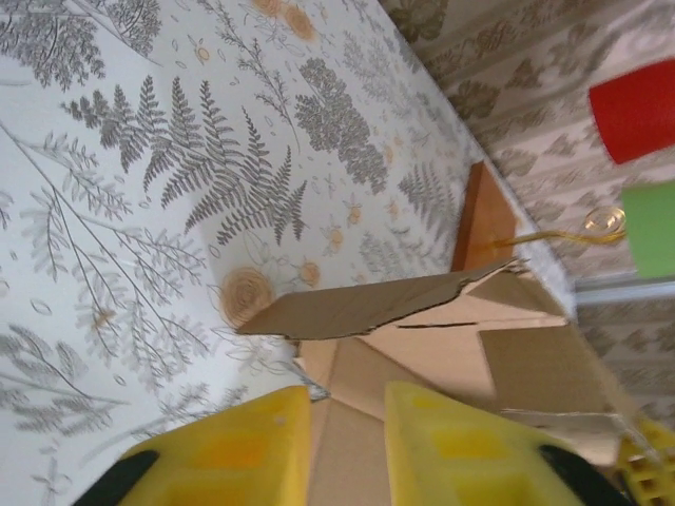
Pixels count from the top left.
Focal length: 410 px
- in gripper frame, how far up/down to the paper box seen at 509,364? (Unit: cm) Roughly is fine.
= down by 6
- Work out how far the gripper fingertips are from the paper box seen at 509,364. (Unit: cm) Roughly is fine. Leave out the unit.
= 13
